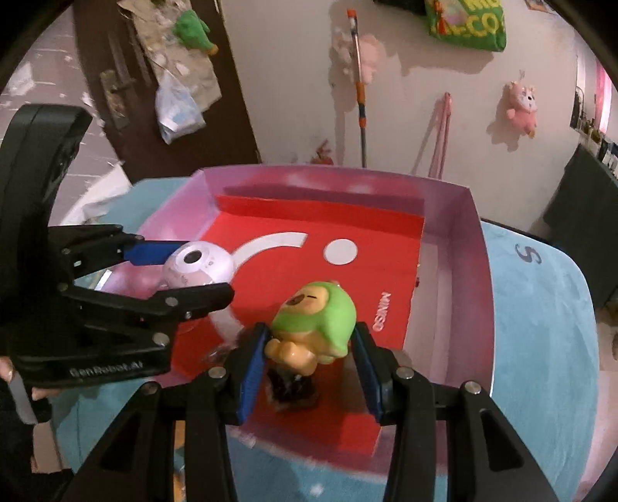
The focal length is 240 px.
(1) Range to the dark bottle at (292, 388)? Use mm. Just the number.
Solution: 143
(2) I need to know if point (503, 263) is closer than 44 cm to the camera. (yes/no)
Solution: Yes
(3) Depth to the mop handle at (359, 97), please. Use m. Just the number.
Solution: 0.769
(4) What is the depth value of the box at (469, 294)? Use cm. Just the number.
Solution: 14.4
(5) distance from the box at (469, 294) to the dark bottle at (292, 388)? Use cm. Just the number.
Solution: 14.3
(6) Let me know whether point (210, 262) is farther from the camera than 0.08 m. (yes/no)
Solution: Yes
